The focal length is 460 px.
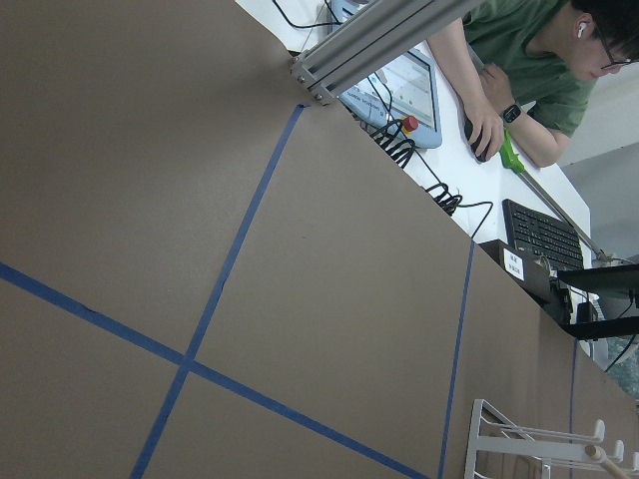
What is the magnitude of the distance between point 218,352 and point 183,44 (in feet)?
1.051

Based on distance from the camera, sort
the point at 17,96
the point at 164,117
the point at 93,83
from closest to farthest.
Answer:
the point at 17,96 → the point at 93,83 → the point at 164,117

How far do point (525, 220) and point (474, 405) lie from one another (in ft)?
2.115

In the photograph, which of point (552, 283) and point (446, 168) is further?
point (552, 283)

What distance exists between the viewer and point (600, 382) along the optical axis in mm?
1046

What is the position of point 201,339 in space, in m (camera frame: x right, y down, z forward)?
(-0.109, 0.090, 0.427)

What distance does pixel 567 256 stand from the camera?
1.308 meters

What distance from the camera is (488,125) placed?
42.76 inches

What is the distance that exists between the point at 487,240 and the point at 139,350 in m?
0.857

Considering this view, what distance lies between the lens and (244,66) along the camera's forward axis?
1.764 feet

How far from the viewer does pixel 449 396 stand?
0.658 metres

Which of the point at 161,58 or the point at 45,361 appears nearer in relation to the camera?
the point at 45,361

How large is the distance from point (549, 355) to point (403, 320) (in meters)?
0.445

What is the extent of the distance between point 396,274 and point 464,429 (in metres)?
0.246

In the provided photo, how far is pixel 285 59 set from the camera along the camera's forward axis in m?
0.584

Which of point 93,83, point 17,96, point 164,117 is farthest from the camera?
point 164,117

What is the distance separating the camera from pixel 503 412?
744mm

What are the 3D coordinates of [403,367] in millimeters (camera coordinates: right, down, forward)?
(110, 164, 607)

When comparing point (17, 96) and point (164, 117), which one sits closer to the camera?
point (17, 96)

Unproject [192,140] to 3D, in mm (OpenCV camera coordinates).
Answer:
(-129, -103, 469)

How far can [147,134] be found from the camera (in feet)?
1.436

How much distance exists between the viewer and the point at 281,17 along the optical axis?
76.1 cm

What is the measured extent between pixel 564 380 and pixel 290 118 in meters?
0.766
